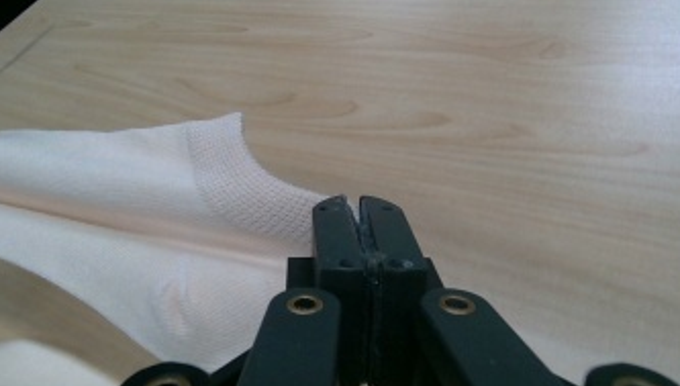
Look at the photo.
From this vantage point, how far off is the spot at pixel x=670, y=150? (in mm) Approx. 188 millimeters.
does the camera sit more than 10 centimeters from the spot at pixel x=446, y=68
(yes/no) Yes.
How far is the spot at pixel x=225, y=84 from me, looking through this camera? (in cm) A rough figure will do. Approx. 29 centimeters.
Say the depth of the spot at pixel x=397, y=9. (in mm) Approx. 295 millimeters.
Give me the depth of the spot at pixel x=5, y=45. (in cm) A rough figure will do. Approx. 42 centimeters.
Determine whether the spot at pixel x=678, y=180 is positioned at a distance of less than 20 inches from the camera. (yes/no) Yes.
